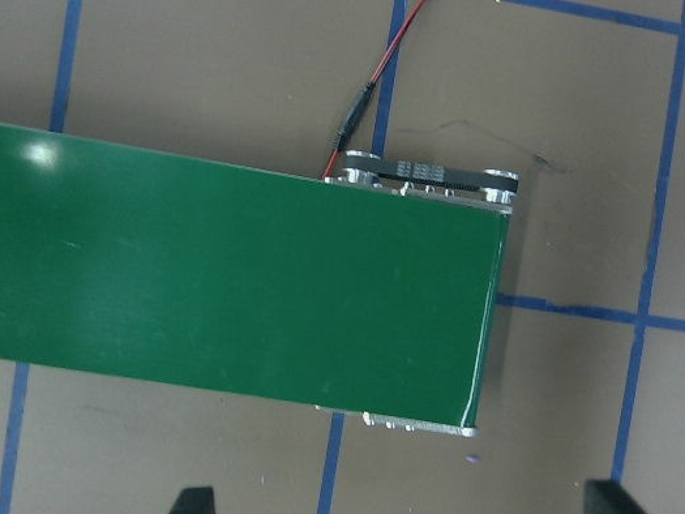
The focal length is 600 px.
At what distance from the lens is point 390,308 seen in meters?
0.412

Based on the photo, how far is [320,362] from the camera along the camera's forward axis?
40.8cm

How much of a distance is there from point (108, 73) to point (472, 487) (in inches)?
17.12

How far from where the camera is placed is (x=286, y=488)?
481mm

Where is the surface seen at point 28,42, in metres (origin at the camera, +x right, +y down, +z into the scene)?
(-0.233, -0.159, 0.454)

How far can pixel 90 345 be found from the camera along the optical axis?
1.301 feet

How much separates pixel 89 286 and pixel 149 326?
47 mm

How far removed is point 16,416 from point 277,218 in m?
0.261

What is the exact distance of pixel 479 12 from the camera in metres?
0.480

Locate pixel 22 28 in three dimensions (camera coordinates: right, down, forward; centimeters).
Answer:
(-23.7, -17.0, 45.3)

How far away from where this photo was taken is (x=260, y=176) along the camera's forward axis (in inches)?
15.93

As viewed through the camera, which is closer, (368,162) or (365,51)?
(368,162)

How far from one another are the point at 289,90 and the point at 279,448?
11.09 inches

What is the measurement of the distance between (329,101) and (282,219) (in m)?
0.121

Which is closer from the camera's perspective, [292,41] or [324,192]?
[324,192]

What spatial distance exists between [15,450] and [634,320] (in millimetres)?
507

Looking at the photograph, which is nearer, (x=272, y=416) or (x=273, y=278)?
(x=273, y=278)

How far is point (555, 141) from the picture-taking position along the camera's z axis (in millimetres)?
488

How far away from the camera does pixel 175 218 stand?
40.2 cm

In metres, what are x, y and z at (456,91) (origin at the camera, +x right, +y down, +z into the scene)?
(0.090, -0.131, 0.481)

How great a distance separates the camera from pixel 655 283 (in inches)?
19.65
